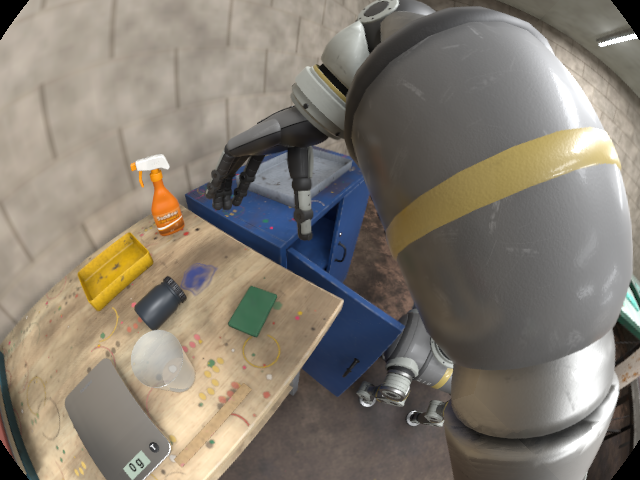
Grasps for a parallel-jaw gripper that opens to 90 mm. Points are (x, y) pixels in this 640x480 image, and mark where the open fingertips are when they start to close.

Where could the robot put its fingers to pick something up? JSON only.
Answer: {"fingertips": [[234, 304], [273, 319]]}

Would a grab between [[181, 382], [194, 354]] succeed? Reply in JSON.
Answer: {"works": false, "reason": "finger_hits_object"}

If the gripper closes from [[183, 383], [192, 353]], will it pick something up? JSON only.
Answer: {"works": false, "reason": "finger_hits_object"}

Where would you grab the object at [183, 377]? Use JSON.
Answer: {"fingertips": [[168, 399], [198, 357]]}

